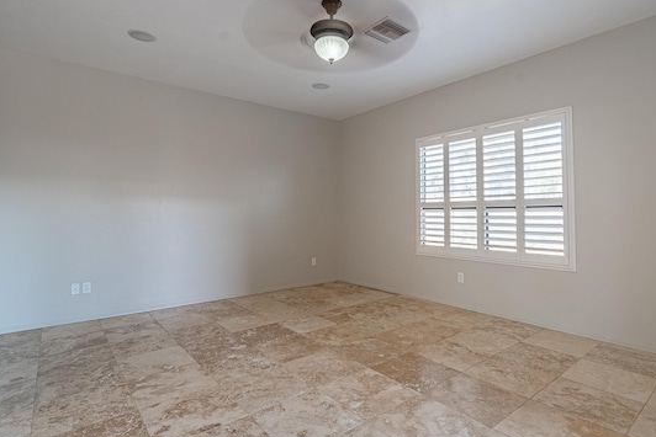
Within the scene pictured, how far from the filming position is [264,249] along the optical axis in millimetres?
5297

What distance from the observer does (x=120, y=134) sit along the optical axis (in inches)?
164

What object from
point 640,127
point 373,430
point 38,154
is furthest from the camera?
point 38,154

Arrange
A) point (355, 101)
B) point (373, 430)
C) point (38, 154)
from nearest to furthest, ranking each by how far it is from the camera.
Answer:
point (373, 430) < point (38, 154) < point (355, 101)

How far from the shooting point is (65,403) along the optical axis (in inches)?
89.7

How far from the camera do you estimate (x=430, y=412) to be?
205cm

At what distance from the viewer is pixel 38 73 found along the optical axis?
3716mm

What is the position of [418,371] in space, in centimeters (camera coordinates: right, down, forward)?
(68, 112, 260)

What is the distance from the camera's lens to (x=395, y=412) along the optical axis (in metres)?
2.06

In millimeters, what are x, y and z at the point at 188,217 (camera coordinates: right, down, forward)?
(-1801, -27, 4623)

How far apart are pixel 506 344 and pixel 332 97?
12.1ft

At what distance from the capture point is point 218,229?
4873mm

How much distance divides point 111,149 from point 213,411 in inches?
130

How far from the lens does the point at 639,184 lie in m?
2.79

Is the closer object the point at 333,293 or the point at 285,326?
the point at 285,326

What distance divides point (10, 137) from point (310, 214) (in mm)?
3678

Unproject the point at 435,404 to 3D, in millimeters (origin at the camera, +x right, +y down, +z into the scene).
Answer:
(661, 1125, 2139)

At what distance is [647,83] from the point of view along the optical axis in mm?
2726

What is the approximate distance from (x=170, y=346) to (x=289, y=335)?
1.03 metres

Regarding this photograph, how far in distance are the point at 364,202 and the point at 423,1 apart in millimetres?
3355

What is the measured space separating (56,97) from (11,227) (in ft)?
4.60

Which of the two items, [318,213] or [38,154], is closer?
[38,154]

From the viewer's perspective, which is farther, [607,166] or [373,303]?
[373,303]
